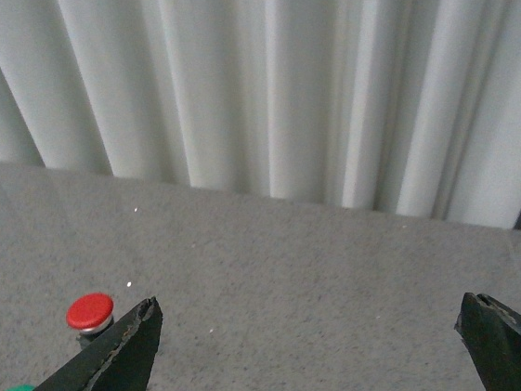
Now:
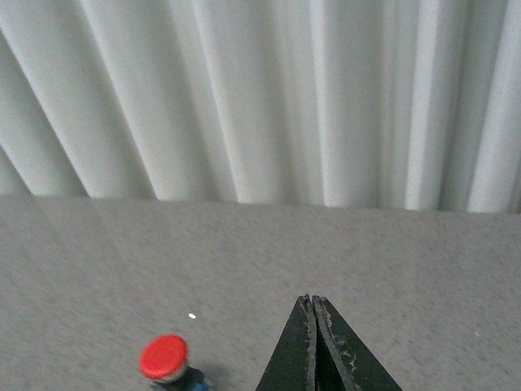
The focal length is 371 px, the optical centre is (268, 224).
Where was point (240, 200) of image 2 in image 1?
[192, 184]
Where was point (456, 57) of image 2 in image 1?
[391, 72]
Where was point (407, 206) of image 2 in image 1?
[343, 204]
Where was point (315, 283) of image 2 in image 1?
[246, 264]
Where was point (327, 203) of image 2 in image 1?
[272, 195]
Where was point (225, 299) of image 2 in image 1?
[162, 272]
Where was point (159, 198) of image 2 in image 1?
[115, 175]
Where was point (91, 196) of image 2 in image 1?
[47, 166]
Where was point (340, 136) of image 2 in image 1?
[287, 133]
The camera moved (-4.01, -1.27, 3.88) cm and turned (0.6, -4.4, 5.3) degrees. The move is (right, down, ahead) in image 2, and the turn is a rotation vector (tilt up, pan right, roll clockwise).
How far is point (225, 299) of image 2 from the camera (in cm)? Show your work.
In image 1: (162, 272)
Lens distortion: small
With the camera's turn undone = (162, 272) rotated by (-0.6, 4.4, -5.3) degrees = (197, 283)
Shift in x = 197 - 225 = -28 px
Pixels from centre = 197 - 268 = -71 px
Depth = (focal length * move right - pixels from centre * move ahead) / shift = (371 * (-4.01) - (-71) * 3.88) / (-28) = (-1487.71 - (-275.48)) / (-28) = -1212.23 / (-28) = 43.3 cm
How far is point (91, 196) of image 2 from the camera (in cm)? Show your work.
In image 1: (47, 166)
Lens distortion: small
With the camera's turn undone = (47, 166) rotated by (-0.6, 4.4, -5.3) degrees = (80, 191)
Shift in x = 80 - 91 = -11 px
Pixels from centre = 80 - 268 = -188 px
Depth = (focal length * move right - pixels from centre * move ahead) / shift = (371 * (-4.01) - (-188) * 3.88) / (-11) = (-1487.71 - (-729.44)) / (-11) = -758.27 / (-11) = 68.9 cm
